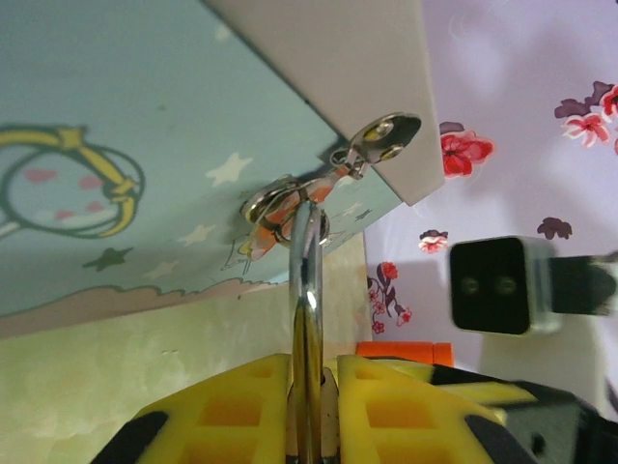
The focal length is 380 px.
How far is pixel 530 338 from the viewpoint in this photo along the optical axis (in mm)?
162

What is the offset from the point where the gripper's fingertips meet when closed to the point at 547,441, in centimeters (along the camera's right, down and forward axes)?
(6.4, 2.7, 0.7)

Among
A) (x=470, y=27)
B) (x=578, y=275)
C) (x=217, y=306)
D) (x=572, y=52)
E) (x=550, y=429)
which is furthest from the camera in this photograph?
(x=470, y=27)

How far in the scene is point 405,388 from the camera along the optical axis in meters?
0.073

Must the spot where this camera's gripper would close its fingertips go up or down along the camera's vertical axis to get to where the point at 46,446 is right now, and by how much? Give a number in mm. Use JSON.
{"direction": "down", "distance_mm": 38}

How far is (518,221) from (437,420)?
1.864ft

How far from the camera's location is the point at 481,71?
0.569 m

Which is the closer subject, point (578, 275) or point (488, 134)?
point (578, 275)

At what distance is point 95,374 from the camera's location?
0.137m

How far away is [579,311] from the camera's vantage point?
0.490 feet

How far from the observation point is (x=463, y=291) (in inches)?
7.17

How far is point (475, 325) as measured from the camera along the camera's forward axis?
174mm

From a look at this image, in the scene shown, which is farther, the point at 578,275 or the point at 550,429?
the point at 578,275

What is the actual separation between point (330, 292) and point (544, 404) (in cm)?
28.7

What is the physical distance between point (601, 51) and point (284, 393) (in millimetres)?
664

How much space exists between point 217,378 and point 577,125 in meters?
0.625

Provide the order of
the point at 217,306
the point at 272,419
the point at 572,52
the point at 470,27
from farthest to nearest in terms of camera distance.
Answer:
the point at 470,27 > the point at 572,52 > the point at 217,306 > the point at 272,419

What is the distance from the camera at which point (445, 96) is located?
1.925 ft

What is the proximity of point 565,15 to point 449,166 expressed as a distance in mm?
256

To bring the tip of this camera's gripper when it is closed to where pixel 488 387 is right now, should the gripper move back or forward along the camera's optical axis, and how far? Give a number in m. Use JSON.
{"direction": "forward", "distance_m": 0.037}

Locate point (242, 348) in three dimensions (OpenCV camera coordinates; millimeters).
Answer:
(-40, 70, 229)

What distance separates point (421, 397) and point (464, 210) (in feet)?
1.820

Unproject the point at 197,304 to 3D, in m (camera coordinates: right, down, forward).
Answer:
(-0.057, 0.037, 0.194)

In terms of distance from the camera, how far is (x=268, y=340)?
0.259 m

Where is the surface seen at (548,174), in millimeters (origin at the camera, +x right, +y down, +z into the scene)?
(344, -82, 539)

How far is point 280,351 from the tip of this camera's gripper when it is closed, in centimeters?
18.9

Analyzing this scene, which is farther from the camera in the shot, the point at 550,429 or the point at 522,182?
the point at 522,182
